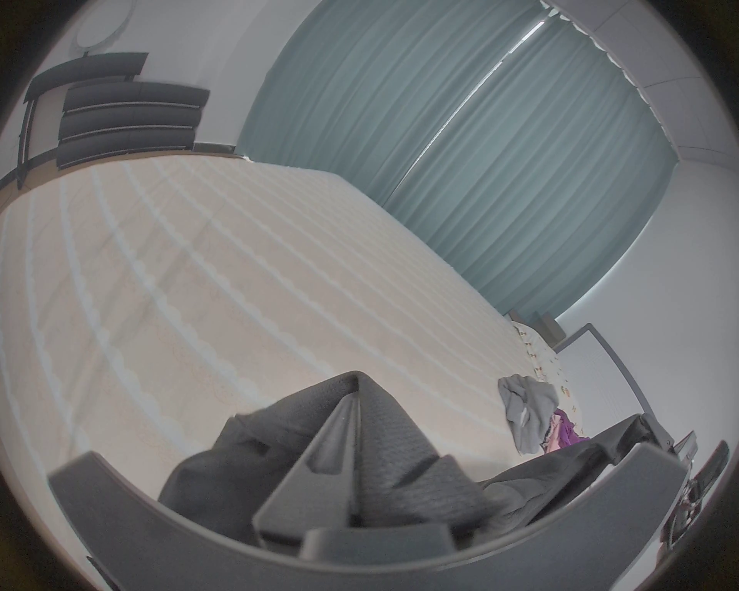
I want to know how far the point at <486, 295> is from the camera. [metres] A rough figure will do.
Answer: 1.46
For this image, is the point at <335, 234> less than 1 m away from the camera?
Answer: yep
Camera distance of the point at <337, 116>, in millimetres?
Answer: 1175
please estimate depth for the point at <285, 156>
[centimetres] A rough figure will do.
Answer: 144
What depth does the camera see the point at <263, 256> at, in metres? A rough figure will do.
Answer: 0.30
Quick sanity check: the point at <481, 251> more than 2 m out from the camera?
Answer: nope
